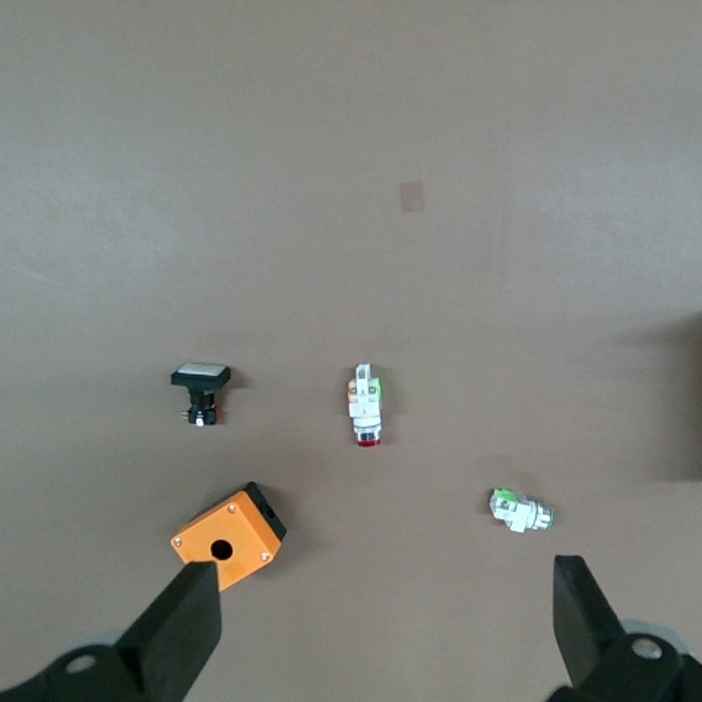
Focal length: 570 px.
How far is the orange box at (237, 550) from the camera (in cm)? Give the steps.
Real span ≈ 7.5 cm
Endpoints: (211, 509), (252, 573)
Span in pixels = √((252 − 211)² + (573 − 509)²) = 76 px
Distance from the camera = focal length × real span ÷ span in pixels = 570 × 7.5 ÷ 76 = 56.2 cm
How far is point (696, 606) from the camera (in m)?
0.638
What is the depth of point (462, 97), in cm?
56.2
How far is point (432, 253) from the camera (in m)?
0.583
